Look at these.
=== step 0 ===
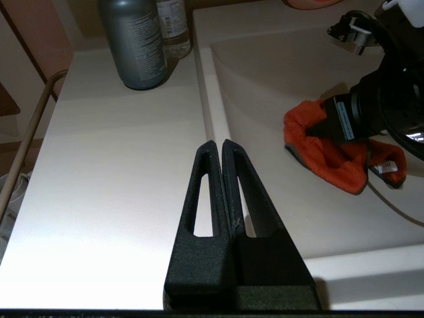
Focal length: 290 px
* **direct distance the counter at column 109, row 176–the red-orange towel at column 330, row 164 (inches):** 10.7
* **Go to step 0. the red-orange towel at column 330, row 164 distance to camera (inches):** 14.4
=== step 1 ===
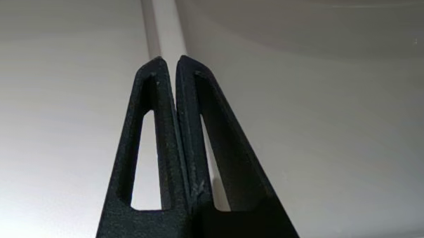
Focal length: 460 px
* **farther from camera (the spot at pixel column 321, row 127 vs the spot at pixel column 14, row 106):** spot at pixel column 321, row 127
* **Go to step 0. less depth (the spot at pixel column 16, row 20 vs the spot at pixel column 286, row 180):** spot at pixel column 286, row 180
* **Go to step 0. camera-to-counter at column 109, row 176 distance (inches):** 13.0
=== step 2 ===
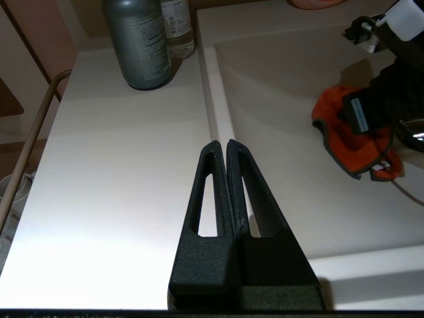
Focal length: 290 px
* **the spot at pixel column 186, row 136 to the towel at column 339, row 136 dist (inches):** 7.9
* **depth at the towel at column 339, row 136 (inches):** 15.1
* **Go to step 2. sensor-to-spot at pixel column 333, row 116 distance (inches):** 15.3
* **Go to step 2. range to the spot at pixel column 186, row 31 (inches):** 18.3
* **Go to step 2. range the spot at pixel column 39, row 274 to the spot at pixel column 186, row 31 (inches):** 15.7
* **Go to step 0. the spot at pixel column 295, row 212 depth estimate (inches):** 13.7
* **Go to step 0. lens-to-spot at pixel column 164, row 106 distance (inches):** 16.3
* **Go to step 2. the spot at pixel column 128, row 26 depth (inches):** 14.2
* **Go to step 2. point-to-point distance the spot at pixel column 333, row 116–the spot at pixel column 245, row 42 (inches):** 6.5
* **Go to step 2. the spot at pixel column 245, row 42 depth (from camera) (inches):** 16.6
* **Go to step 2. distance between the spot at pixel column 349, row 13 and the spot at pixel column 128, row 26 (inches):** 12.7
